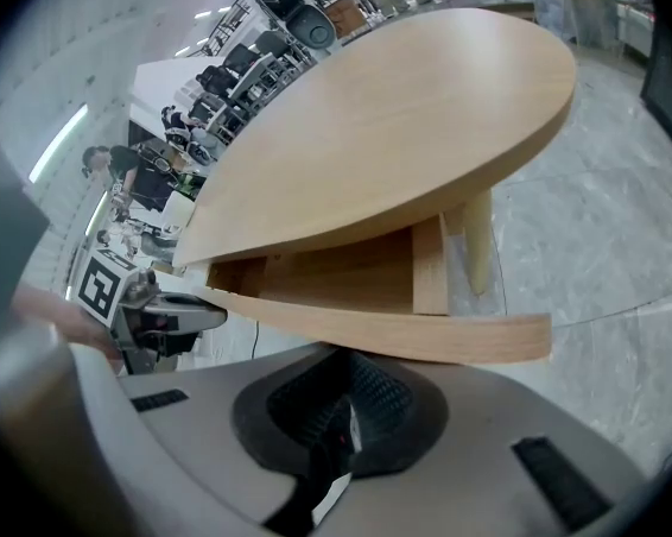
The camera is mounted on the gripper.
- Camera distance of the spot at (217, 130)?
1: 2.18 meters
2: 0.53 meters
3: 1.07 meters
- 1: 2.18 meters
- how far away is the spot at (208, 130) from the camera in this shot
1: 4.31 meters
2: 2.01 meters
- 2: 2.01 meters
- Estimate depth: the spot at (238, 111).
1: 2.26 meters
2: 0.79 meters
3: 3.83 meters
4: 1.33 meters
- 1: 2.26 meters
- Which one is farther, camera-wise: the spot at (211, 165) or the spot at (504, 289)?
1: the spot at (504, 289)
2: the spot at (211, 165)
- 2: the spot at (211, 165)
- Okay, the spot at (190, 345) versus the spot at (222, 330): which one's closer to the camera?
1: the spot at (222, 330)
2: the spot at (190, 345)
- 2: the spot at (190, 345)
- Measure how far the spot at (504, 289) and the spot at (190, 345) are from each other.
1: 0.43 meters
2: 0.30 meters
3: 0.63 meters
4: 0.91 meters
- 3: 0.63 meters
